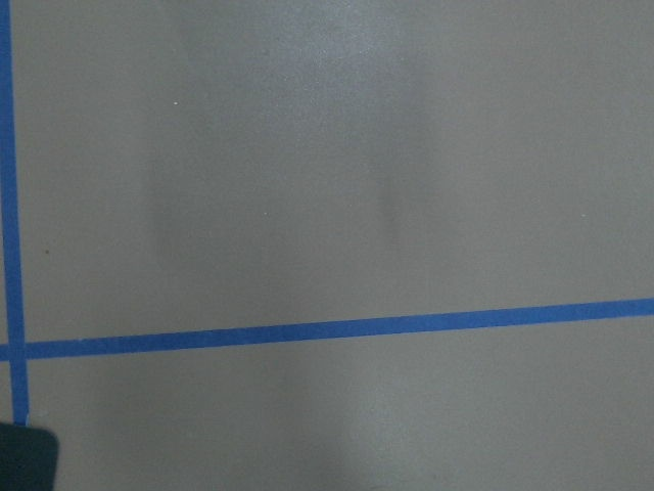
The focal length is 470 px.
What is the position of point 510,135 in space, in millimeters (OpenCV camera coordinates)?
(110, -65, 282)

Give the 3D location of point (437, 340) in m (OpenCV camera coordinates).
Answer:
(0.066, 0.058, 0.282)

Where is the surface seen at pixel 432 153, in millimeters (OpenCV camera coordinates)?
(63, -54, 282)

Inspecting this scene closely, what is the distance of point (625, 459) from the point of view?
0.928 feet

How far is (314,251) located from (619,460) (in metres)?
0.22

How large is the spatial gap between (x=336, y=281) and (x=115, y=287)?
0.431 feet

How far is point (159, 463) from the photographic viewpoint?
0.919 ft

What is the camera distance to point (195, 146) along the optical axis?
0.28m

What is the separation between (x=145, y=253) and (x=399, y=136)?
0.17 metres

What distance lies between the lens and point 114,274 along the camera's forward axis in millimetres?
280

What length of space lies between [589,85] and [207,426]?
0.31 meters

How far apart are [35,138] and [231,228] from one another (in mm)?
129

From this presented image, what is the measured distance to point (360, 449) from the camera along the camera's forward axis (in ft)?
0.92

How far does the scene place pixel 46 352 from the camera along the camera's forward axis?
11.00 inches

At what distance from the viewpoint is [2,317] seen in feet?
0.92

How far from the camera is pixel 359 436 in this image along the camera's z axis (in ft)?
0.92

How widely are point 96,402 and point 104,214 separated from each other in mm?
112

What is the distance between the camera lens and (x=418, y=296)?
282mm
